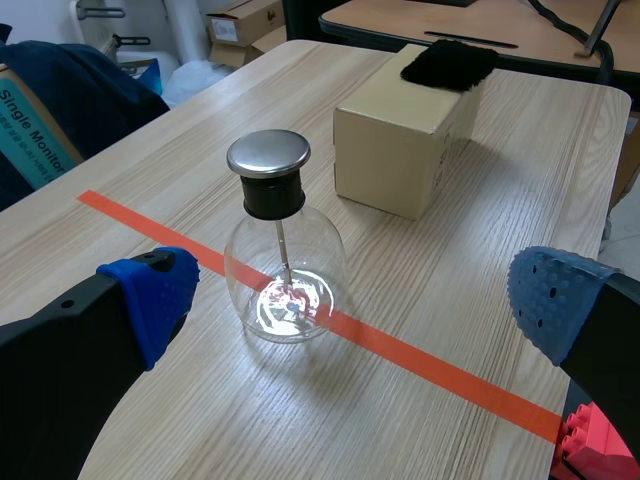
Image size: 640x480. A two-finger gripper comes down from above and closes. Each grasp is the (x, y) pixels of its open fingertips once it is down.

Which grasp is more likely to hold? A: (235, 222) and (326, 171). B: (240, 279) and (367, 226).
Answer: A

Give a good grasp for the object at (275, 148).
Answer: [[216, 224], [339, 168]]

